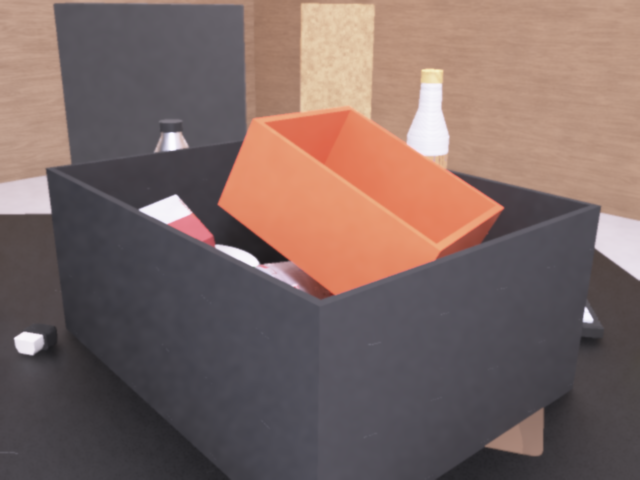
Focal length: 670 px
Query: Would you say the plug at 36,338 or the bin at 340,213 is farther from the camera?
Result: The plug
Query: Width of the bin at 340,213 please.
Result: 16.1 centimetres
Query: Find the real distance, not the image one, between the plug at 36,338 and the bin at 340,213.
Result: 35.4 centimetres
